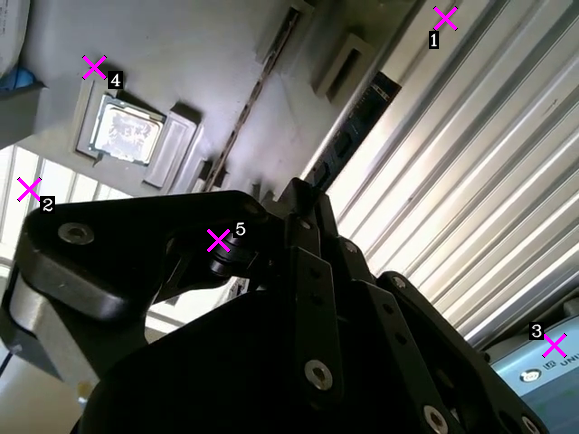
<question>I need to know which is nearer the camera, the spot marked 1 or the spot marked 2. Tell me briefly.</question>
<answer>Should be the spot marked 1.</answer>
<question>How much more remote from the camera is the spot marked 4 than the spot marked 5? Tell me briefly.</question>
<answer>9.4 centimetres farther.</answer>
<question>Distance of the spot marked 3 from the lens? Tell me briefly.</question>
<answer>28.1 centimetres from the camera.</answer>
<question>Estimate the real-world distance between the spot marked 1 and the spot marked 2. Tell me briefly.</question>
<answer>Estimated: 28.5 centimetres.</answer>
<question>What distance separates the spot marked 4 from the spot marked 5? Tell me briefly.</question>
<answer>Close to 15.6 centimetres.</answer>
